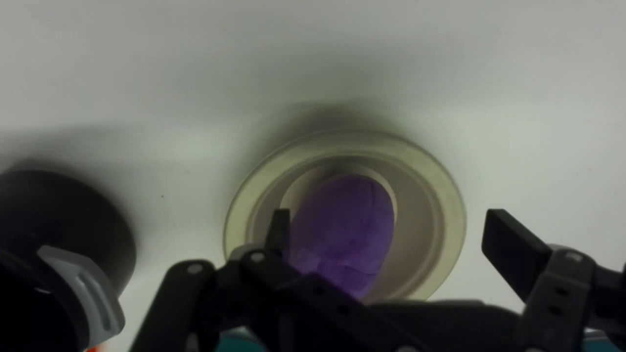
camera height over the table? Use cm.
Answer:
23.1 centimetres
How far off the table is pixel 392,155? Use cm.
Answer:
3.7 centimetres
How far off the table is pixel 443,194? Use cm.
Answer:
3.9 centimetres
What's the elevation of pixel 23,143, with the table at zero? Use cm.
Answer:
0.0 centimetres
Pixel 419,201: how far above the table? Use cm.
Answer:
2.7 centimetres
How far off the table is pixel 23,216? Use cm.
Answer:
5.8 centimetres
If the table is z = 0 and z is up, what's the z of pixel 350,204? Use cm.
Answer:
3.8 centimetres
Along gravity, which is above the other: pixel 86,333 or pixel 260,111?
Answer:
Pixel 86,333
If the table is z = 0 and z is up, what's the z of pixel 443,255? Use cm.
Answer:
3.9 centimetres
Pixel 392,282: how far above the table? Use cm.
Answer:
2.2 centimetres
